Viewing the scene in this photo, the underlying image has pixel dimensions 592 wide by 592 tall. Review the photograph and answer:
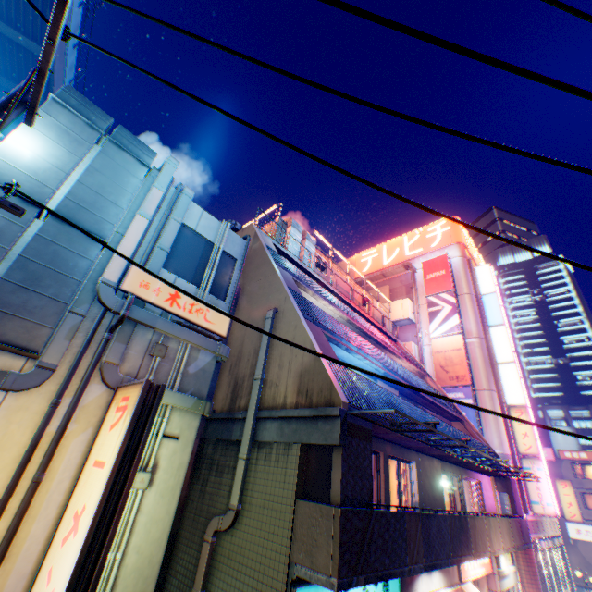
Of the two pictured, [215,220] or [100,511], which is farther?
[215,220]

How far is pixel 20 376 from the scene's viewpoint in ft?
16.4

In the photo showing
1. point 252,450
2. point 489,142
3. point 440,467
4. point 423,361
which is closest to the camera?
point 489,142

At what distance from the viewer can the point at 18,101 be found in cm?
353

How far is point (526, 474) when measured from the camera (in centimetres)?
1424

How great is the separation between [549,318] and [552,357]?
9152mm

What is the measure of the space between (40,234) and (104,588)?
6.39m

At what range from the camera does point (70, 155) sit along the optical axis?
622 cm

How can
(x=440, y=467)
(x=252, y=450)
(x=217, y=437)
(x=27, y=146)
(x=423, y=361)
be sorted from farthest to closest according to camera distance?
(x=423, y=361)
(x=440, y=467)
(x=217, y=437)
(x=252, y=450)
(x=27, y=146)

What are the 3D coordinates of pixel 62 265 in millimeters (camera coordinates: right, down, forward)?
(-4408, -585, 5586)

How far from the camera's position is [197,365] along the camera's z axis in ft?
24.8

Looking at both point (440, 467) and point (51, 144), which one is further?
point (440, 467)

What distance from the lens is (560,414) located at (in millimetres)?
58906

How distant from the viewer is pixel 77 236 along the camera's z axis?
590cm

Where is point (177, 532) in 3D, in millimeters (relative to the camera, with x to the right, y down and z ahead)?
(-3394, 6749, 8453)

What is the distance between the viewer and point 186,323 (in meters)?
7.43

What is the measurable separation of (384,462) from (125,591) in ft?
24.6

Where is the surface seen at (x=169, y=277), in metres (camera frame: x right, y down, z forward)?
(-3.26, -0.47, 7.65)

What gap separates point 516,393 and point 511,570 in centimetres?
1254

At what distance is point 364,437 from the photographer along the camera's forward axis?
7.30m

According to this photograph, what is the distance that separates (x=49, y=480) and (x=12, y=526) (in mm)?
665

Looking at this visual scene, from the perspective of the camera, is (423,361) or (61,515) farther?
(423,361)

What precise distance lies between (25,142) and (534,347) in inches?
3392
